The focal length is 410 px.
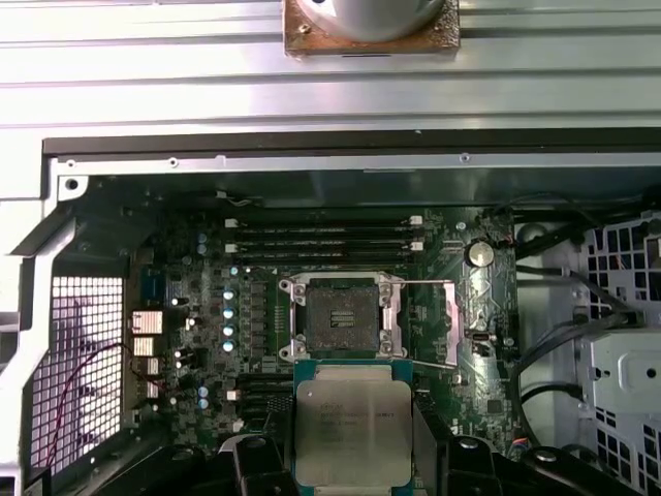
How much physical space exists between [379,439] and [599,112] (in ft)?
1.129

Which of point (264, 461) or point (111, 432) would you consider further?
point (111, 432)

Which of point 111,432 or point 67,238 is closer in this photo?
point 67,238

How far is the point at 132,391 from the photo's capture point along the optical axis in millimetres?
310

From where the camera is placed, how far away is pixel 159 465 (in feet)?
0.299

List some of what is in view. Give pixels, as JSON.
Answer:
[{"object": "cpu cover", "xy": [451, 323]}]

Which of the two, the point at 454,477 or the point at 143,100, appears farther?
the point at 143,100

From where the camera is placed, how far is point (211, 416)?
33.0 centimetres

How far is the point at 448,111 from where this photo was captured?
13.88 inches

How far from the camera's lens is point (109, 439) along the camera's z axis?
0.924 feet

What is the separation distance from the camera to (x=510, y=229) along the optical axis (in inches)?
13.22

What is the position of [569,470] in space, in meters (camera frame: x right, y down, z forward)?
(0.058, 0.052, 0.097)

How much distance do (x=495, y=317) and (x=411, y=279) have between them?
7.5 centimetres

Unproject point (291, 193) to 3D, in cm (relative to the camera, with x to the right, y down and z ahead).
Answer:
(-2.7, -4.3, 30.4)

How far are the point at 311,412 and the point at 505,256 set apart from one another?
243 mm

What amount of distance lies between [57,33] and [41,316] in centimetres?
29.8

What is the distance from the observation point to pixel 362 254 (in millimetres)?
336

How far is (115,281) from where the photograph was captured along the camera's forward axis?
0.968 ft
